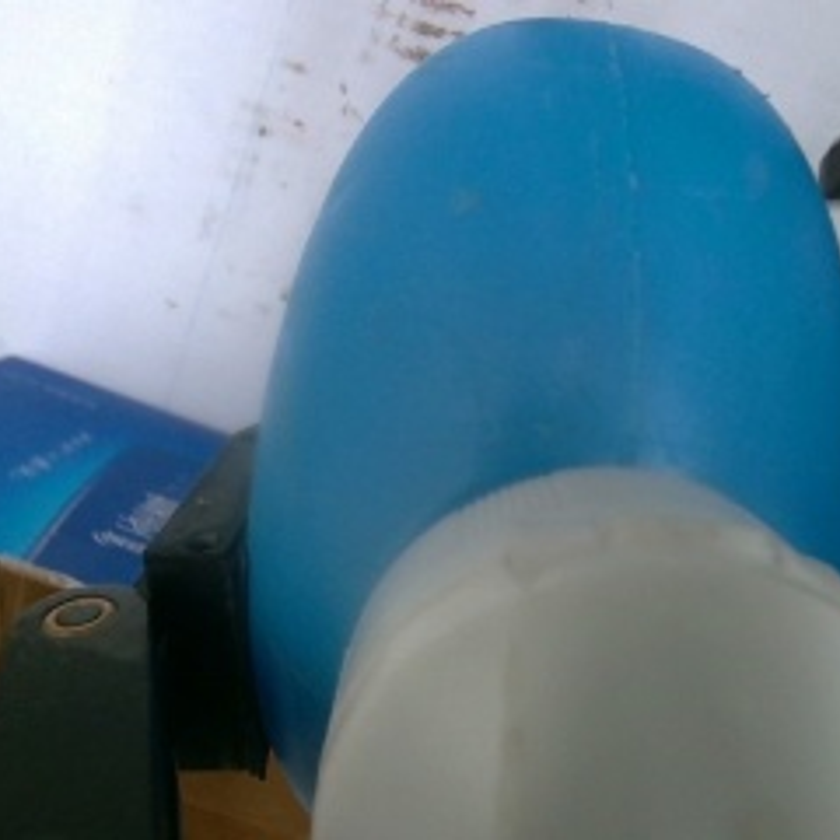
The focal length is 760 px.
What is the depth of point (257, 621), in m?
0.089
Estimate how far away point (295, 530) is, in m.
0.083
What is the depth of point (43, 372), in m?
0.379
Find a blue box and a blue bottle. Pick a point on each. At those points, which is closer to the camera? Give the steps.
Blue box: at (40, 470), depth: about 29.2 cm
Blue bottle: at (572, 306), depth: about 7.7 cm
Depths: 7.7 < 29.2
Closer: blue bottle
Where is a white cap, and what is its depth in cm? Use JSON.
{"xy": [628, 677], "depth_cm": 5.5}
